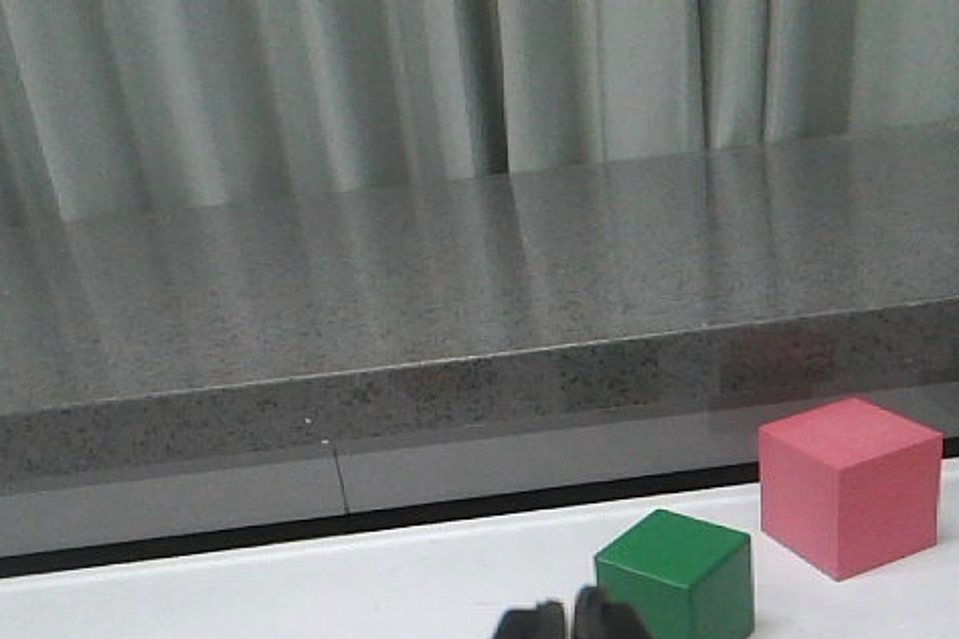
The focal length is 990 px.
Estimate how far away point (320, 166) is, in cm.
112.0
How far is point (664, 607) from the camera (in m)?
0.401
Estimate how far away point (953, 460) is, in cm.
56.4
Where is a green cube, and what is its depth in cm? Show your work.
Position in the image: (682, 571)
Opposite edges: (639, 523), (744, 638)
Size in pixels = √((744 − 639)² + (638 − 523)²) = 156 px
Physical size ≈ 6.6 cm
Distance from the camera = focal length × physical size / size in pixels = 990 × 6.6 / 156 = 41.9 cm
